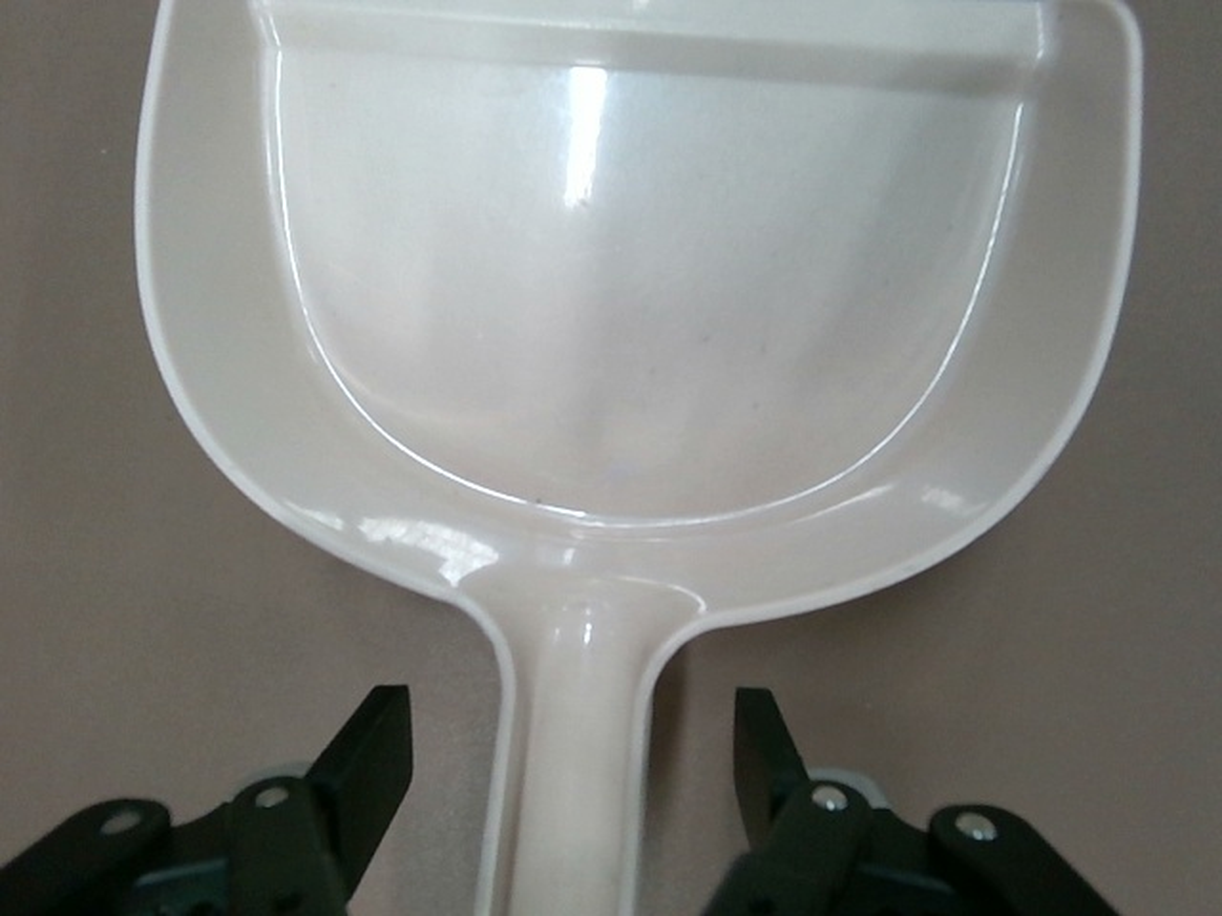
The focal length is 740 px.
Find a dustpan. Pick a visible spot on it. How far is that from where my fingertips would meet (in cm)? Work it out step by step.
Where the fingertips would meet: at (570, 745), depth ≈ 16.4 cm
Dustpan: at (638, 325), depth ≈ 20.3 cm
Ahead = object depth − fingertip depth = 20.3 − 16.4 = 3.9 cm
Right of the fingertips ≈ 1.6 cm
Down from the fingertips ≈ -10.1 cm
Total distance = √(ahead² + right² + down²) = √(3.9² + 1.6² + (-10.1)²) = 10.9 cm
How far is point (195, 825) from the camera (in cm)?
11.2
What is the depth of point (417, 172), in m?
0.20
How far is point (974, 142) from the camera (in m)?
0.20
